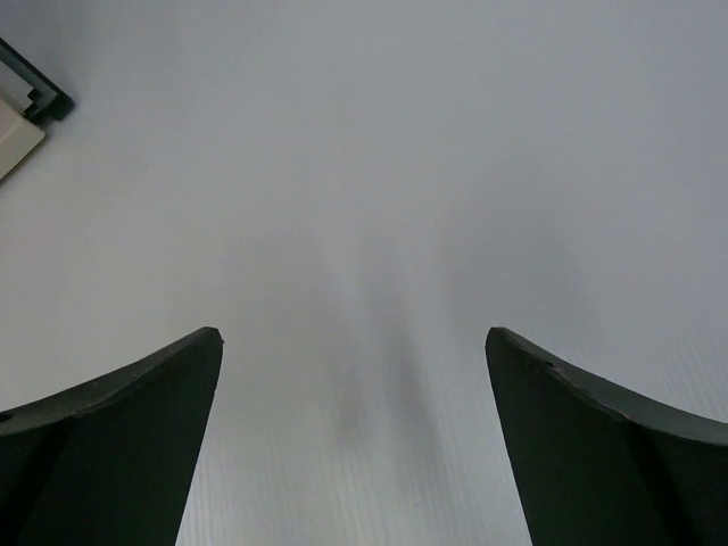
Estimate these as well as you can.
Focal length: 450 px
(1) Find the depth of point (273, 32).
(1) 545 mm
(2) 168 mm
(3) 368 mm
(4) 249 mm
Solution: 3
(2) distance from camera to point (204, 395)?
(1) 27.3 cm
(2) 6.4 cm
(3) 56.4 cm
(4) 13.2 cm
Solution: 4
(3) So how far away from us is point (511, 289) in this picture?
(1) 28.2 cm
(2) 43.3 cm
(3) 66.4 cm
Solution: 1
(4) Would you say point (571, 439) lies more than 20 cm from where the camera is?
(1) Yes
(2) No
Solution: 2
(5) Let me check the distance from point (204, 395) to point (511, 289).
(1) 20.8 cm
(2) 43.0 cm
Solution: 1
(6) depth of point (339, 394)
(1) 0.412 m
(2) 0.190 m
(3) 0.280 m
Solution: 3
